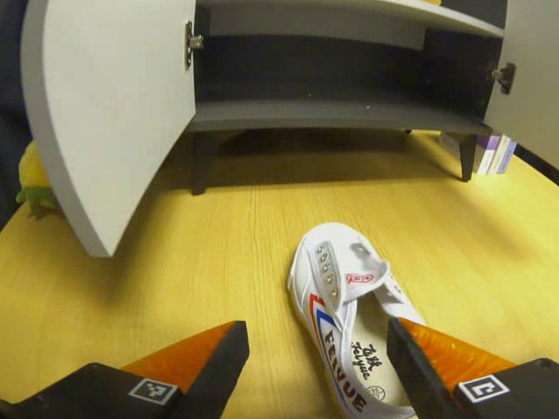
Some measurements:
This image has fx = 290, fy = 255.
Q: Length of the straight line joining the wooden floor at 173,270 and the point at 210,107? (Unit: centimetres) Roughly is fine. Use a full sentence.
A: The distance separating the wooden floor at 173,270 and the point at 210,107 is roughly 24 centimeters.
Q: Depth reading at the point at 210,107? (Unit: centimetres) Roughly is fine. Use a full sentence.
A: The depth of the point at 210,107 is 35 centimeters.
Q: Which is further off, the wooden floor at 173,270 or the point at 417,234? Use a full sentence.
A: Between the wooden floor at 173,270 and the point at 417,234, the object deeper in the scene is the point at 417,234.
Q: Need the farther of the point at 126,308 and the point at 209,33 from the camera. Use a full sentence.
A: Comparing the point at 209,33 and the point at 126,308, the more distant object is the point at 209,33.
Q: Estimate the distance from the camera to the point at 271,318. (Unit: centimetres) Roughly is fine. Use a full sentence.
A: Measured from the camera, the point at 271,318 is 24 centimeters away.
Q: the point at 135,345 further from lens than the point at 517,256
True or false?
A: False
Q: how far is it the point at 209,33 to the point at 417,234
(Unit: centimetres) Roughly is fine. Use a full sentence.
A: A string stretched from the point at 209,33 to the point at 417,234 would measure 57 centimeters.
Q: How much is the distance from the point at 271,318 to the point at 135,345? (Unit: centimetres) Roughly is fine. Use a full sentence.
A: The distance separating the point at 271,318 and the point at 135,345 is roughly 13 centimeters.
